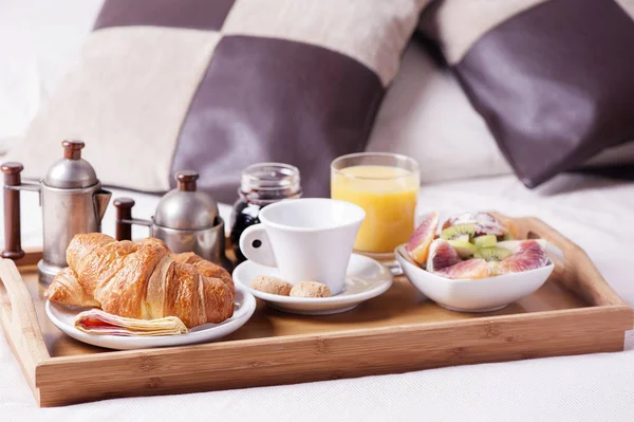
**Question:** Find the depth of the white pillow @ x=434, y=123. In metres, please.
**Answer:** 1.84 m

**Question:** Find the real distance, not the image one, between the white ceramic bowl @ x=474, y=287 and the croissant @ x=142, y=281. In metres, please.
**Answer:** 0.29 m

**Question:** What's the spatial distance between the white pillow @ x=434, y=123 and the white coffee cup @ x=305, y=239 in metres?
**Answer:** 0.58 m

**Question:** Is it more than 3 m from the camera to the croissant @ x=142, y=281? Answer yes or no.
**Answer:** no

**Question:** what depth is the white coffee cup @ x=305, y=239 at
In metres, please.
**Answer:** 1.29 m

**Question:** What is the distance between the camera and the white ceramic bowl @ x=474, y=287 in metres?
**Answer:** 1.28 m

**Question:** Distance of the white plate @ x=162, y=341 from the lens in metres?
**Answer:** 1.18 m

**Question:** Camera-to-pixel x=94, y=65 range in metres?
**Answer:** 1.79 m

